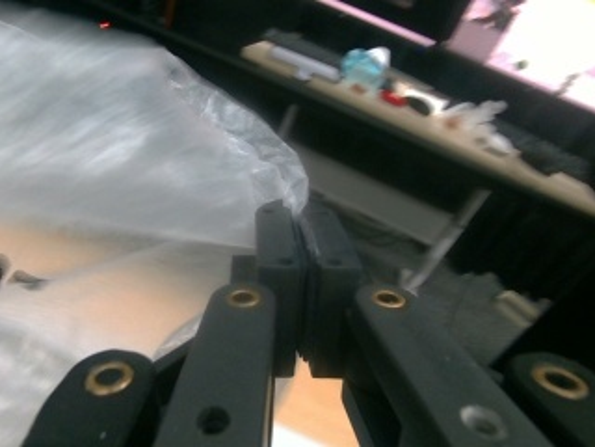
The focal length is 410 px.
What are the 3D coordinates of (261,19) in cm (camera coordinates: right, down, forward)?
(-14.2, -78.7, 154.8)

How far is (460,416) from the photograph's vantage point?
0.05 m

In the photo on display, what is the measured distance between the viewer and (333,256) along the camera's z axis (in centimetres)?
8.4

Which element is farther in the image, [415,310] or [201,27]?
[201,27]

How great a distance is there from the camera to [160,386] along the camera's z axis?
0.198 ft

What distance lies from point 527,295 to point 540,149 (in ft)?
3.36

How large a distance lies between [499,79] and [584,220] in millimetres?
533

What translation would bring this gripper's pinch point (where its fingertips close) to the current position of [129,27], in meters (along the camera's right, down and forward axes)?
(-0.388, -0.462, 0.786)

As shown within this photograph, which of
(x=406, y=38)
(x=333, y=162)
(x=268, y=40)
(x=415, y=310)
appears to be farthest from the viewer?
(x=333, y=162)

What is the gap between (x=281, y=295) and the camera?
8.1 centimetres

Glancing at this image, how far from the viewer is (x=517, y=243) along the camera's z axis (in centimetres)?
191.9

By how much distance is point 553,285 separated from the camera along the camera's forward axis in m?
1.92

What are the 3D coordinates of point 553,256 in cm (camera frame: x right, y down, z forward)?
(112.9, 14.5, 190.1)

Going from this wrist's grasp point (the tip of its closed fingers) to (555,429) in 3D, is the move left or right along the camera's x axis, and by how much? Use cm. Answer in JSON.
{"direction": "right", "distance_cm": 3.4}

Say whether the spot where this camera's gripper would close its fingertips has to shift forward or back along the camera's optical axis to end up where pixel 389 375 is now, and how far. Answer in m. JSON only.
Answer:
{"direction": "back", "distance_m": 0.053}

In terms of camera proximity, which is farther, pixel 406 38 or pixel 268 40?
pixel 406 38

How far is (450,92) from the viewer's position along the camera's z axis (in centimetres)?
138.4

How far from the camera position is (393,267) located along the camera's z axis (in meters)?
1.86

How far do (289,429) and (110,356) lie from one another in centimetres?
33.0

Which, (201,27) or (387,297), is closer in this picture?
(387,297)

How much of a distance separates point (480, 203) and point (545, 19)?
1.900 ft

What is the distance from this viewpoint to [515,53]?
4.093ft

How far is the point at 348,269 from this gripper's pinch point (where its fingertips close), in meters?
0.04

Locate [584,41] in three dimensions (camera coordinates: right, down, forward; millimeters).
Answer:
(794, -505, 1197)

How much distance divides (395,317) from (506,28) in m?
1.42

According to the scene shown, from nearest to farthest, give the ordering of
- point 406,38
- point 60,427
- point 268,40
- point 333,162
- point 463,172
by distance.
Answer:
point 60,427, point 463,172, point 268,40, point 406,38, point 333,162
